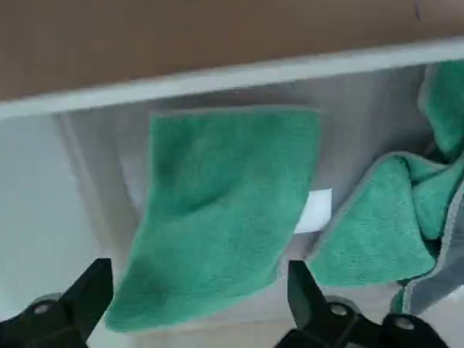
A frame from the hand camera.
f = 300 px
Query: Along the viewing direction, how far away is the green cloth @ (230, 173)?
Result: 7.4 inches
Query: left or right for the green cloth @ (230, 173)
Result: right
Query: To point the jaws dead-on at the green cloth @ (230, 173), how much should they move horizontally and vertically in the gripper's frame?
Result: 0.6 inches right and 1.6 inches up
